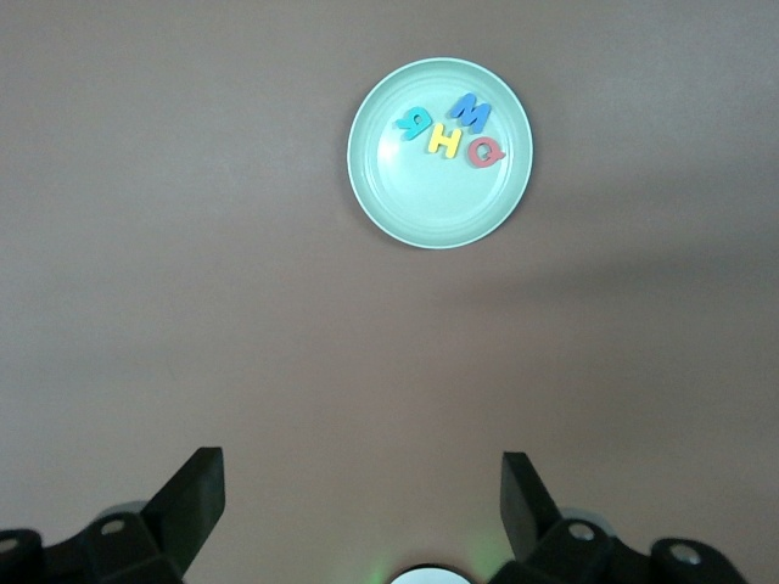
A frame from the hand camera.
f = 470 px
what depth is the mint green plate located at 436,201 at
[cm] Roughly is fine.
54 centimetres
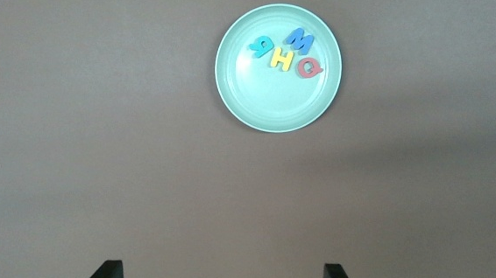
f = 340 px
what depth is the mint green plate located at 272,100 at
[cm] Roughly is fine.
57 centimetres
